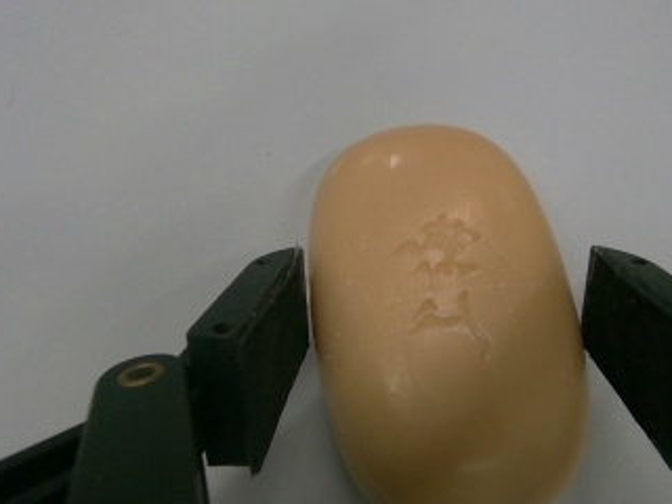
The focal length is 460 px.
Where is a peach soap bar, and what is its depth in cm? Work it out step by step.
Location: (448, 316)
Endpoints: (312, 330), (572, 306)
Span in the image = √((572 − 312)² + (330 − 306)²) = 261 px
Actual span ≈ 5.0 cm
Distance = focal length × actual span ÷ span in the image = 460 × 5.0 ÷ 261 = 8.8 cm
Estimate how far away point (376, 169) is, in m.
0.095
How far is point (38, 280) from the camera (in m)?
0.119
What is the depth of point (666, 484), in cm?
10.6
